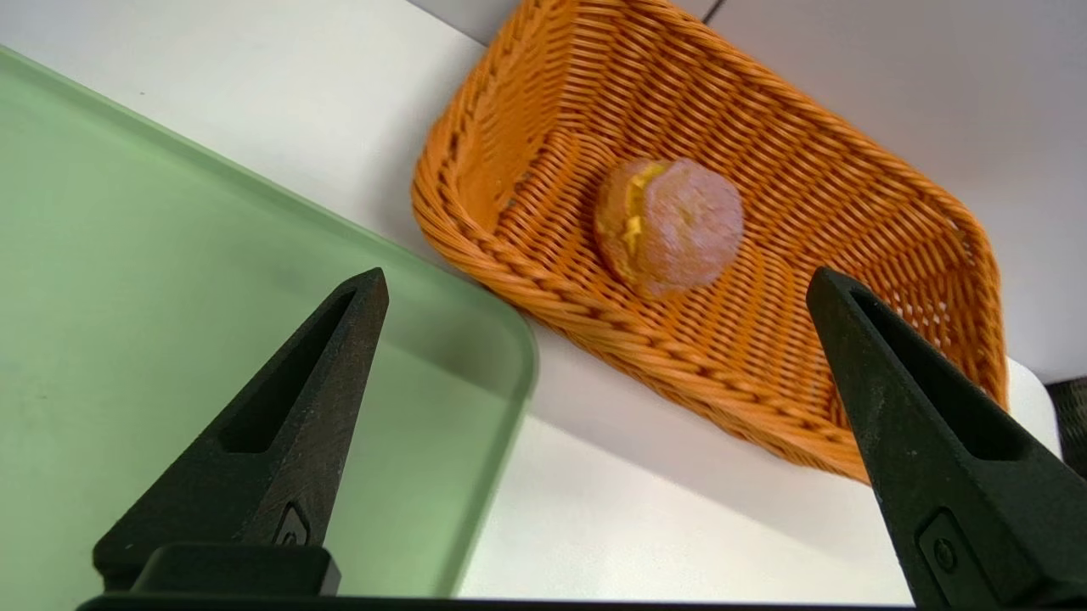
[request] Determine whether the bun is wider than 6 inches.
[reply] no
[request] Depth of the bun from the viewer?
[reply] 10.3 inches
